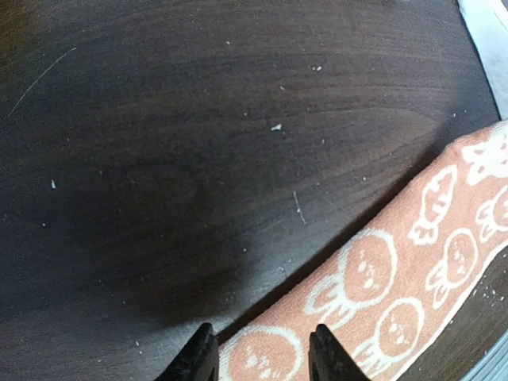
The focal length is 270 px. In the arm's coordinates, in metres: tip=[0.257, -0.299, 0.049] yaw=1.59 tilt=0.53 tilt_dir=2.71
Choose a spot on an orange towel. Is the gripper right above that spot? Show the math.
Orange towel: pixel (390, 290)
Going straight down, the gripper lands at: (243, 303)
Offset right in the image ≈ 0.090 m
Offset up in the image ≈ -0.001 m
Image right, in the arm's axes = (cos(yaw), sin(yaw)) = (cos(1.59), sin(1.59)) = (-0.019, 1.000)
Image up, in the arm's axes = (-sin(yaw), cos(yaw)) = (-1.000, -0.019)
Move = offset right * image right + offset up * image up = 0.090 * (-0.019, 1.000) + (-0.001) * (-1.000, -0.019) = (-0.001, 0.090) m
Target = tip + move = (0.257, -0.299) + (-0.001, 0.090) = (0.256, -0.209) m
Distance to move = sqrt((-0.001)^2 + 0.090^2) = 0.090 m
Lined up (within 0.02 m)? 0.090 >= 0.02, so no
